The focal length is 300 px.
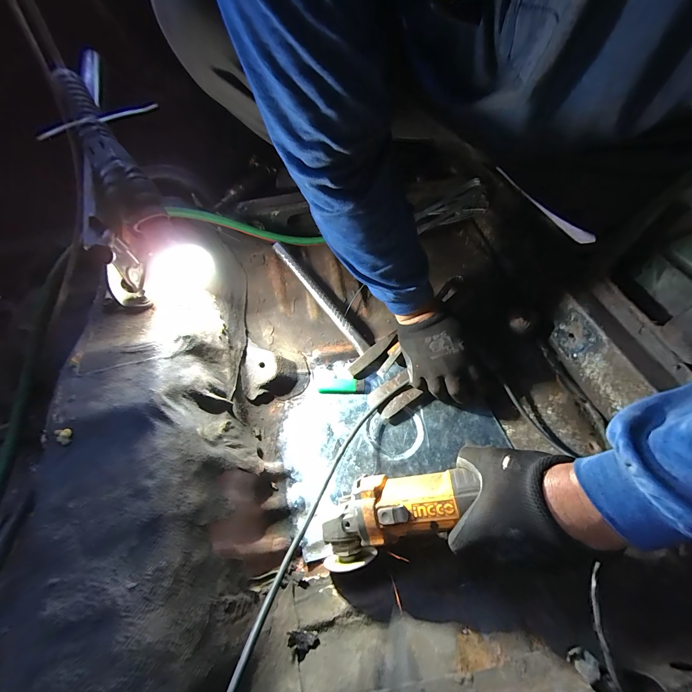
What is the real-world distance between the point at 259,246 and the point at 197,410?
37.5 centimetres

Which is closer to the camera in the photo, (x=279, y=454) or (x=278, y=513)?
(x=278, y=513)

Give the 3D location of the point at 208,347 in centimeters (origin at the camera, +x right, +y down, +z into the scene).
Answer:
(-17.8, 0.2, 38.4)

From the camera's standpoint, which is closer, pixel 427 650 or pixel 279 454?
pixel 427 650

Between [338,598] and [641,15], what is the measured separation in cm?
53.0

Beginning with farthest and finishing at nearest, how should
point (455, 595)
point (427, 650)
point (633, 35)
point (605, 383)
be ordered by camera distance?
point (605, 383), point (455, 595), point (427, 650), point (633, 35)

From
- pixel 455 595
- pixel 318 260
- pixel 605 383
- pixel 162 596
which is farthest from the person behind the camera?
pixel 318 260

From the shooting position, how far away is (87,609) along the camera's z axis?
0.22 meters

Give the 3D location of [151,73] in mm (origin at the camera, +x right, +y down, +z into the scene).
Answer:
(-343, -481, 524)

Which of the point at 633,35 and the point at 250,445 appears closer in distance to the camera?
the point at 633,35

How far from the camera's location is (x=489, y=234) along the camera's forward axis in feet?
1.89

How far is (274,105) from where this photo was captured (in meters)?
0.25

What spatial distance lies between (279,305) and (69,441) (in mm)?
340

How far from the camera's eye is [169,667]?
214mm

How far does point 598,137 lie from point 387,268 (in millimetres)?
224

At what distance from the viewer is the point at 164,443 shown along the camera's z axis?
0.28m

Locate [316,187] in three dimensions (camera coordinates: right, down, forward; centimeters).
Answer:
(-2.9, -15.9, 29.7)

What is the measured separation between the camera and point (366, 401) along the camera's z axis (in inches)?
19.14

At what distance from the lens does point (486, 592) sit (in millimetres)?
337

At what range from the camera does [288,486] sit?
1.352 ft

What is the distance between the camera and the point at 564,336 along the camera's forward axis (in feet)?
1.49

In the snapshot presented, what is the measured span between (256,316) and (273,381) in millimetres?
134

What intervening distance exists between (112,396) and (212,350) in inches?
4.69
